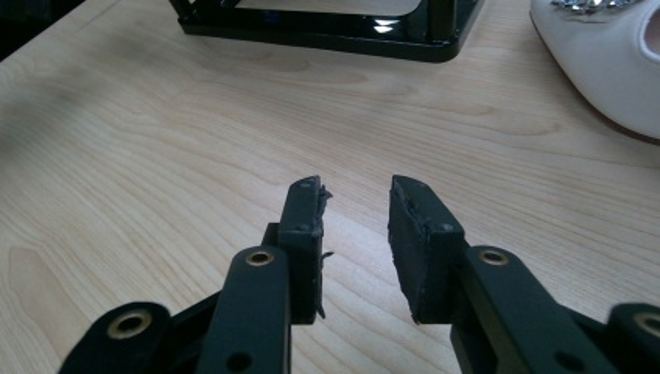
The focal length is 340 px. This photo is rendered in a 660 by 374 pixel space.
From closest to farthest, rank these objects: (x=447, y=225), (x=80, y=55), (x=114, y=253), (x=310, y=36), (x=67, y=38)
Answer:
(x=447, y=225) → (x=114, y=253) → (x=310, y=36) → (x=80, y=55) → (x=67, y=38)

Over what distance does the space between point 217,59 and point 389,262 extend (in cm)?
23.2

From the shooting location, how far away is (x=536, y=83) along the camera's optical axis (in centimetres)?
18.8

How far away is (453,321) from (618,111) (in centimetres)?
14.3

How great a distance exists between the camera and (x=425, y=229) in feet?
0.248

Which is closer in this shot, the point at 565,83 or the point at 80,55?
the point at 565,83

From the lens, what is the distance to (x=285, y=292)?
2.46 inches

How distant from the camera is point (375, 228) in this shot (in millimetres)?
167

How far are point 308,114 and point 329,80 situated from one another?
3.3cm

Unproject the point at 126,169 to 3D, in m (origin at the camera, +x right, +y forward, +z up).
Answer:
(-0.145, 0.243, 0.014)

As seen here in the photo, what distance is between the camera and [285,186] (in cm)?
19.6

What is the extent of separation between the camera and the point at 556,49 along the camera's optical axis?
0.574ft

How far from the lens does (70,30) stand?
16.43 inches

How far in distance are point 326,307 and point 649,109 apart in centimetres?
16.2

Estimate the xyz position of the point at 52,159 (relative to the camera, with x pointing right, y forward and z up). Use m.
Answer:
(-0.227, 0.275, 0.023)

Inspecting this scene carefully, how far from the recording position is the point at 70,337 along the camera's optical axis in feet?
0.589

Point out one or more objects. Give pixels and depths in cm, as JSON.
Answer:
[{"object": "white shoe", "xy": [607, 63], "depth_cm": 14.8}]

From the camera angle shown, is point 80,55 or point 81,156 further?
point 80,55
